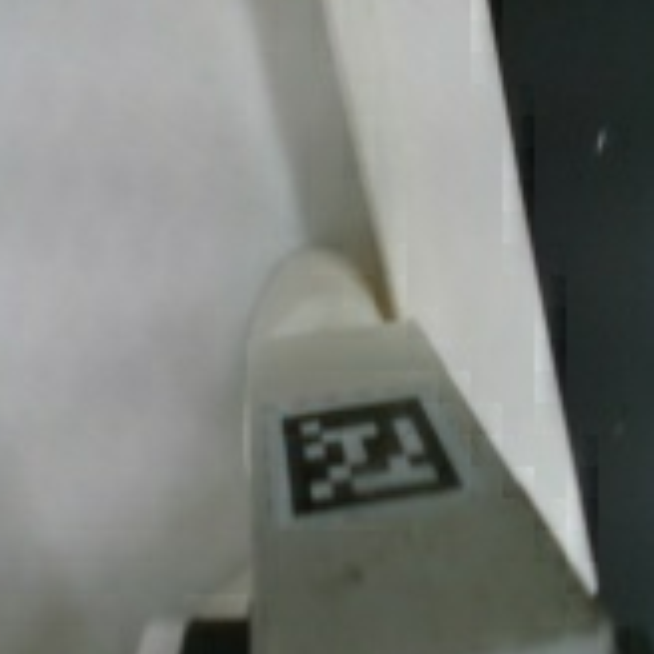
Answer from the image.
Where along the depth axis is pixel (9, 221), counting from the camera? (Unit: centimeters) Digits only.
14.0
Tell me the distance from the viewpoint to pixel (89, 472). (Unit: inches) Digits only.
5.9
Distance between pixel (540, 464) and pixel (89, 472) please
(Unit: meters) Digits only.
0.102
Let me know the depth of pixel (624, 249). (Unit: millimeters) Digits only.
155
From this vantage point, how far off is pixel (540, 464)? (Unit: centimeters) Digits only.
13.1
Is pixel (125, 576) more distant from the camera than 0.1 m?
yep
